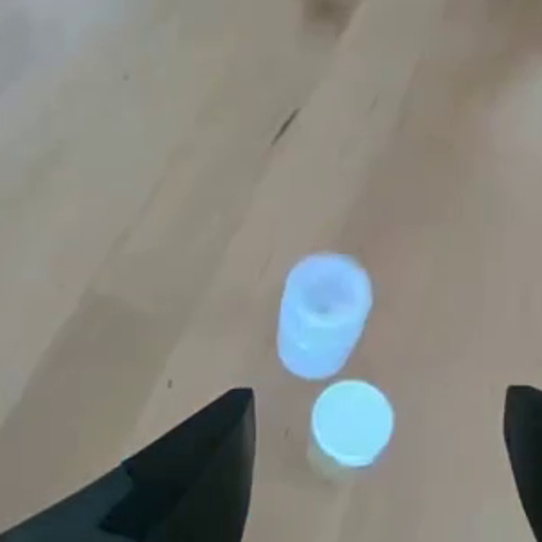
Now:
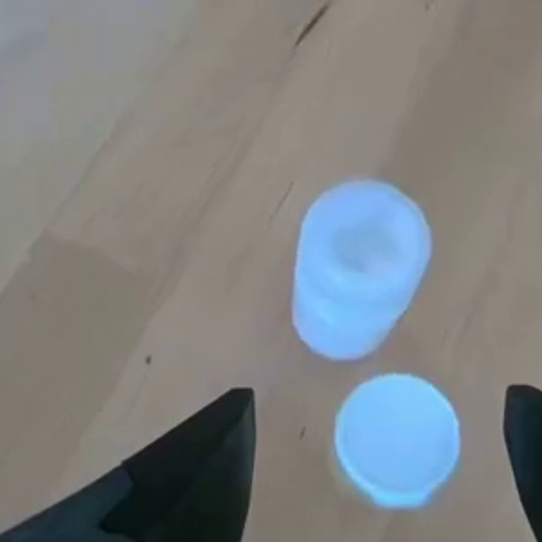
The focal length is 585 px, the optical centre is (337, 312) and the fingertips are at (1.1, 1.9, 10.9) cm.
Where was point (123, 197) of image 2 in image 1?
[147, 261]
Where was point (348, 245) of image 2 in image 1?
[316, 297]
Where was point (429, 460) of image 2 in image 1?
[372, 433]
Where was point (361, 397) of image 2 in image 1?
[327, 396]
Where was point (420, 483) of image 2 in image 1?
[368, 451]
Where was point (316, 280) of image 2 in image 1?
[294, 321]
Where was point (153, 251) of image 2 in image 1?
[172, 301]
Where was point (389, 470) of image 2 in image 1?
[347, 443]
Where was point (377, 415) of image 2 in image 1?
[339, 408]
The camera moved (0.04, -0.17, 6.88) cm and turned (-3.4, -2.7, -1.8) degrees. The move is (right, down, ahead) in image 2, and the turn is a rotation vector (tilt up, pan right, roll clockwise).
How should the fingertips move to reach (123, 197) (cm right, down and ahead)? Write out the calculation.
Match in image 1: (147, 261)
Lens distortion: small
Corrected for the turn = (147, 261) rotated by (3.4, 2.7, 1.8) degrees = (178, 221)
Parallax in x = 178 − 123 = 55 px
Pixels from centre = 178 − 337 = -159 px
Depth = (focal length × move right − pixels from centre × move ahead) ÷ parallax = (585 × 0.04 − (-159) × 6.88) ÷ 55 = (23.4 − (-1093.92)) ÷ 55 = 1117.32 ÷ 55 = 20.3 cm
Right of the camera = (x − centre x) × depth ÷ focal length = (123 − 337) × 20.3 ÷ 585 = -7.4 cm
Down from the camera = (y − centre y) × depth ÷ focal length = (197 − 312) × 20.3 ÷ 585 = -4.0 cm
From the fingertips = (right, down, depth) − fingertips = (-7.4, -4.0, 20.3) − (1.1, 1.9, 10.9) = (-8.5, -5.9, 9.4) cm
Would the fingertips close on that exact spot? no
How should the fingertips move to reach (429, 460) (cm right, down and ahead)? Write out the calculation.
Match in image 1: (372, 433)
Lens distortion: small
Corrected for the turn = (372, 433) rotated by (3.4, 2.7, 1.8) degrees = (396, 399)
Parallax in y = 399 − 460 = -61 px
Pixels from centre = 399 − 312 = 87 px
Depth = (focal length × move down − pixels from centre × move ahead) ÷ parallax = (585 × (-0.17) − 87 × 6.88) ÷ (-61) = (-99.45 − 598.56) ÷ (-61) = -698.01 ÷ (-61) = 11.4 cm
Right of the camera = (x − centre x) × depth ÷ focal length = (429 − 337) × 11.4 ÷ 585 = 1.8 cm
Down from the camera = (y − centre y) × depth ÷ focal length = (460 − 312) × 11.4 ÷ 585 = 2.9 cm
From the fingertips = (right, down, depth) − fingertips = (1.8, 2.9, 11.4) − (1.1, 1.9, 10.9) = (0.7, 1.0, 0.5) cm
Would the fingertips close on that exact spot? maybe
